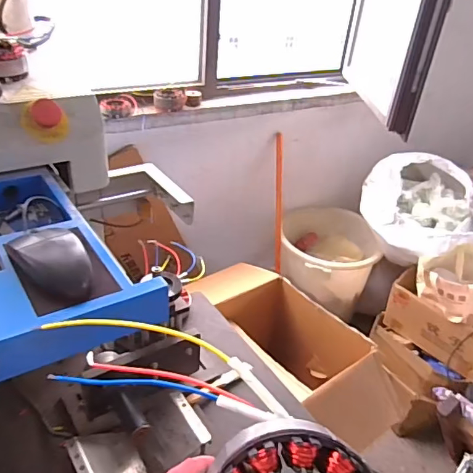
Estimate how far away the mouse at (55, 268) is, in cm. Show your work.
Endpoints: (9, 259), (91, 260)
True size ≈ 8.1 cm
Size in the image = √((91 - 9)² + (260 - 259)²) = 82 px
Focal length ≈ 480 px
Depth = focal length · true size / size in the image = 480 · 8.1 / 82 = 47.4 cm
